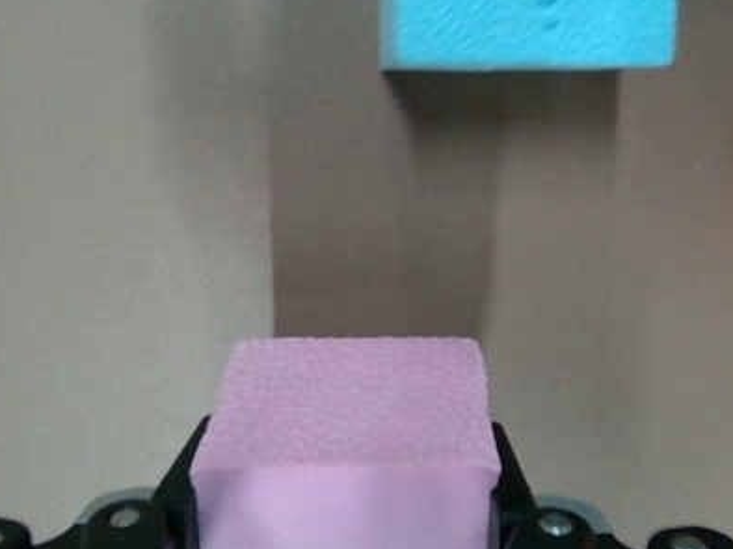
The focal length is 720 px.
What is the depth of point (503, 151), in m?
0.212
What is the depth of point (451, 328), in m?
0.221
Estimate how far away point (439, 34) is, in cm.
14.6
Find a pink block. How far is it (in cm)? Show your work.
Pixel: (345, 473)
Edge pixels: (196, 492), (488, 492)
Size in the image = 488 − 196 = 292 px
Actual size ≈ 5.0 cm
Depth = focal length × actual size ÷ size in the image = 720 × 5.0 ÷ 292 = 12.3 cm
